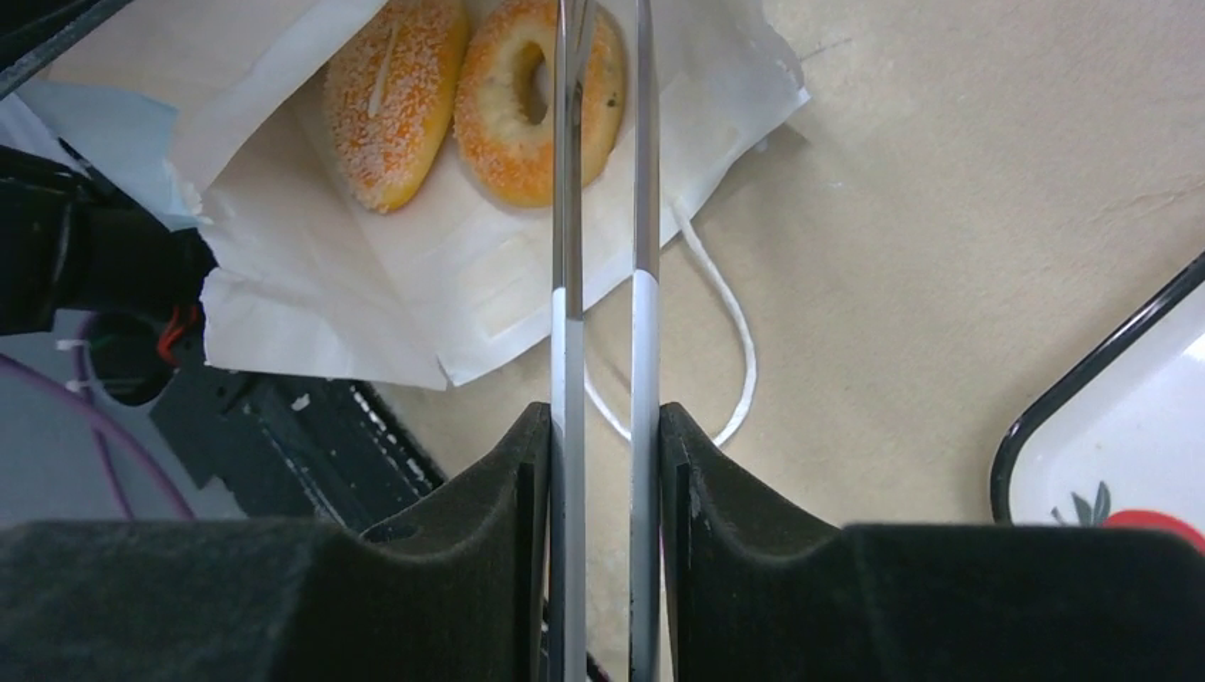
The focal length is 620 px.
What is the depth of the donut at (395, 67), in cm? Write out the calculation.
True span ≈ 6.1 cm
Edges: (325, 86), (451, 113)
Span in the image = √((451 − 325)² + (113 − 86)²) = 129 px
Distance from the camera = focal length × true span ÷ span in the image = 620 × 6.1 ÷ 129 = 29.3 cm
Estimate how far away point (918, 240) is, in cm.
25.5
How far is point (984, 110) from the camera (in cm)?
24.7
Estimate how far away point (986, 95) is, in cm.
24.7
